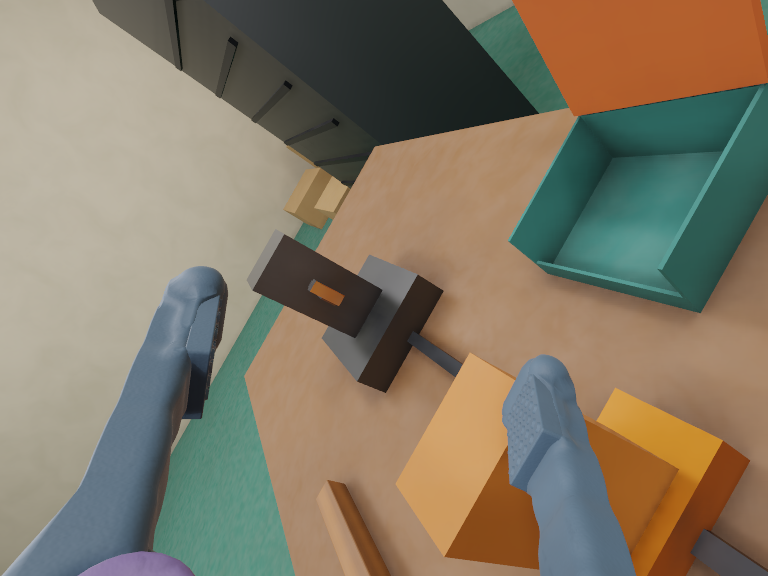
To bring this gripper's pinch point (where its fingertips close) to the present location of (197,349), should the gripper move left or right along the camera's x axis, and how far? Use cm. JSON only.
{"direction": "left", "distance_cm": 4.0}

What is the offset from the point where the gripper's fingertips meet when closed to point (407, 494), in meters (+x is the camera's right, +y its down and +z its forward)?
(0.013, 0.071, 0.036)

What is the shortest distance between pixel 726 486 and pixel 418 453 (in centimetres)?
19.1

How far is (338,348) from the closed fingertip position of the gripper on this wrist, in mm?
454

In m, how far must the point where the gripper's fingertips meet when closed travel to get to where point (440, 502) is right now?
0.074

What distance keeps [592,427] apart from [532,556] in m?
0.063

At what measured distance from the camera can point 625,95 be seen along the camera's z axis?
31.7cm

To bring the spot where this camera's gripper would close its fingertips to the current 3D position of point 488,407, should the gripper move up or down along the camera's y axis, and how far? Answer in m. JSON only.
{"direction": "down", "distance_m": 0.029}

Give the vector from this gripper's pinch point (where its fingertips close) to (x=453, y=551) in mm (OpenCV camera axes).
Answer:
(29, 79, 11)

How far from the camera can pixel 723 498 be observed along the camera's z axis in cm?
22.5

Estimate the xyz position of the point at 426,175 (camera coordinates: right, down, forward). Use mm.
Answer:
(79, -209, 718)

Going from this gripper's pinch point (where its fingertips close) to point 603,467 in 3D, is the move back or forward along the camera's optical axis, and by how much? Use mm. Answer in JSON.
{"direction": "forward", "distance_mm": 43}

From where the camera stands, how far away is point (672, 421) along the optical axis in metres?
0.225

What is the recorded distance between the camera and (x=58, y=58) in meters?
2.939

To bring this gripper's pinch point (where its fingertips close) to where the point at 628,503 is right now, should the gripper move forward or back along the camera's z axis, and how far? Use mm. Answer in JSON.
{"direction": "forward", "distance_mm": 62}

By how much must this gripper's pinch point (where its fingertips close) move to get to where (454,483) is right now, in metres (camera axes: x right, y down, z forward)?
(0.031, 0.058, 0.020)

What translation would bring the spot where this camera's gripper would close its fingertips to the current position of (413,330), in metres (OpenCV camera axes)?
(0.043, 0.037, 0.385)

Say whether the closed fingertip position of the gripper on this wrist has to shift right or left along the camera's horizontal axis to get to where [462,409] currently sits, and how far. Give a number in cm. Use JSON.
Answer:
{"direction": "right", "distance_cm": 3.7}

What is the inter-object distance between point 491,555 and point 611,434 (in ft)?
0.245

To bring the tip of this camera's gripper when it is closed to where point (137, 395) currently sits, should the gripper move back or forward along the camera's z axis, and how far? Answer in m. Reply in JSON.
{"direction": "back", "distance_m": 0.059}
